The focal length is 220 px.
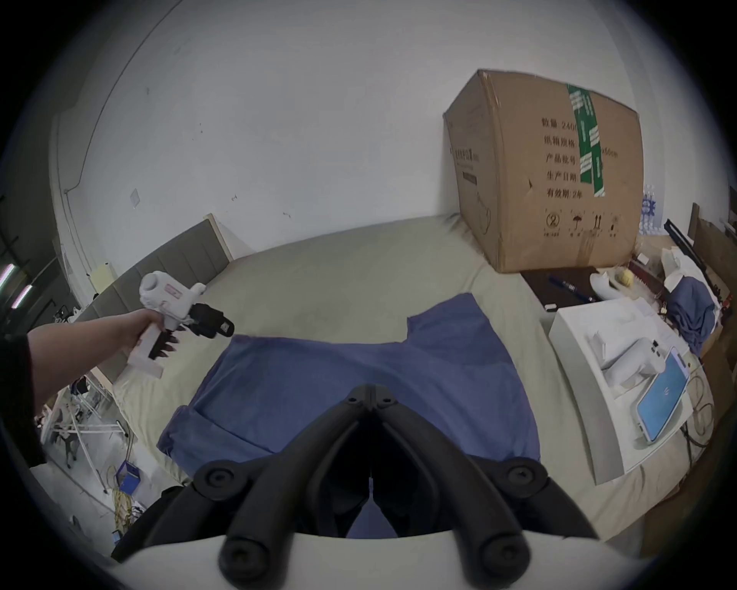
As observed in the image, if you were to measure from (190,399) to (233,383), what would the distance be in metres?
0.15

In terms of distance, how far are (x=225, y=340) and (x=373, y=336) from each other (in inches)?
17.28

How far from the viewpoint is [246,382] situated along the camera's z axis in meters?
0.38

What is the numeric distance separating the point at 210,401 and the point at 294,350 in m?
0.23

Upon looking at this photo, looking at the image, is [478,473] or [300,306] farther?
[300,306]

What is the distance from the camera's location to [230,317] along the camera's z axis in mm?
645

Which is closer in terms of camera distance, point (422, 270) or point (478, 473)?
point (478, 473)

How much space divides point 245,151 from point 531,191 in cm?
134.4

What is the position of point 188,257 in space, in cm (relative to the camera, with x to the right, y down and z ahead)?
(-108.4, -23.1, 101.5)

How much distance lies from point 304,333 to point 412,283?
29.3 cm

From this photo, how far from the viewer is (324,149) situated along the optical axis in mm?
908

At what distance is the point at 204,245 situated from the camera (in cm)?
113.7

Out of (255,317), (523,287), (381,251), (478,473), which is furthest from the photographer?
(381,251)

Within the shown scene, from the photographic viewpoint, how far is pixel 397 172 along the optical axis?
92.7 cm

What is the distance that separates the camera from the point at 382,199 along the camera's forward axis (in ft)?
3.35

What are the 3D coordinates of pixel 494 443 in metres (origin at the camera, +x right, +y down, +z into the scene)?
(0.157, 0.183, 0.201)

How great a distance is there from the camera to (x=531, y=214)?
39.0 centimetres

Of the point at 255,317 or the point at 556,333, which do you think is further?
the point at 255,317

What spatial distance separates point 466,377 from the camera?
0.29 m

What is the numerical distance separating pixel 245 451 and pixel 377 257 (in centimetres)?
65.2

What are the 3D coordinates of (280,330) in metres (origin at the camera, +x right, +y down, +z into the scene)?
(-0.220, 0.087, 0.517)

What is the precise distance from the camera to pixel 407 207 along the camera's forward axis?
102.0cm

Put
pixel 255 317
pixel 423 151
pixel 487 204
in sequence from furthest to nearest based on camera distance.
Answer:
pixel 423 151 → pixel 255 317 → pixel 487 204
